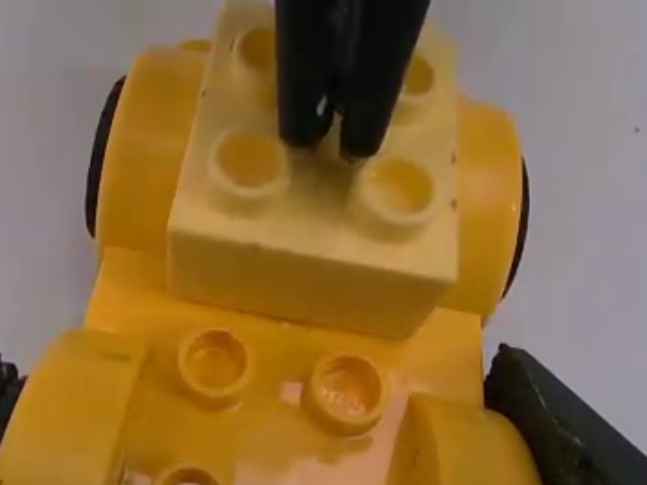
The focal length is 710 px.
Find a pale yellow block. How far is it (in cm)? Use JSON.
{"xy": [313, 266], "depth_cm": 8.2}
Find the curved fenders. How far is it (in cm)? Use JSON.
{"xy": [64, 438], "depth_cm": 6.9}
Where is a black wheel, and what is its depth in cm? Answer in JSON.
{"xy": [96, 180], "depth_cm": 10.2}
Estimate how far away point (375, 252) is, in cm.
8.0
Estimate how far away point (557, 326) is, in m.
0.12
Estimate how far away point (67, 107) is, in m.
0.13
